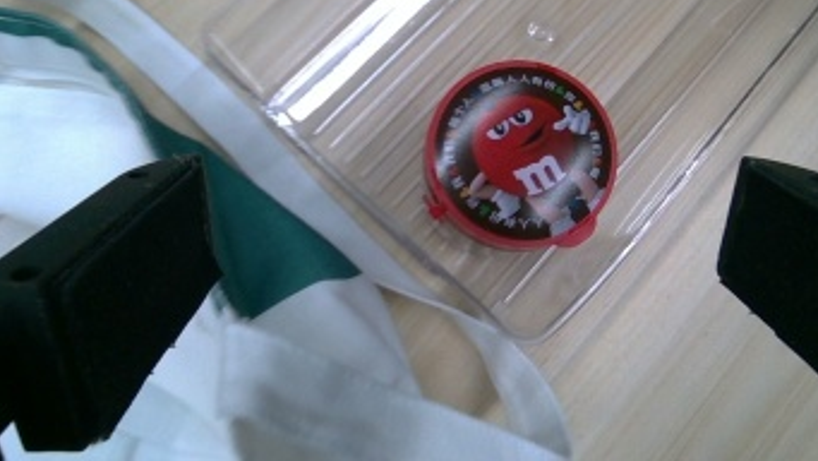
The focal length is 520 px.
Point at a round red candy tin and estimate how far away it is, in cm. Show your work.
Location: (519, 142)
Opposite edges: (425, 154), (615, 154)
Size in the image = 615 - 425 = 190 px
True size ~ 6.5 cm
Depth = focal length * true size / size in the image = 520 * 6.5 / 190 = 17.8 cm
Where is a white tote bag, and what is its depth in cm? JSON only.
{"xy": [281, 382], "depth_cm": 14.2}
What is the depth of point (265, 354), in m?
0.141
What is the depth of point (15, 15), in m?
0.178
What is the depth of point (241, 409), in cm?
13.2
